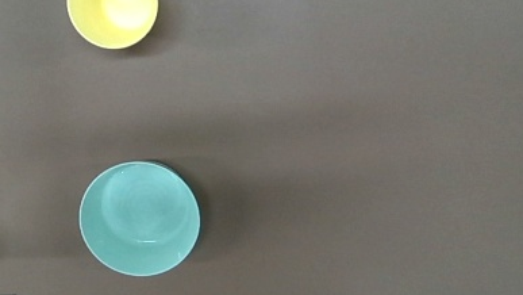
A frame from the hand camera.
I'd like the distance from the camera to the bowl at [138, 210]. 571 millimetres.
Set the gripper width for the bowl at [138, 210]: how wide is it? 124 millimetres.
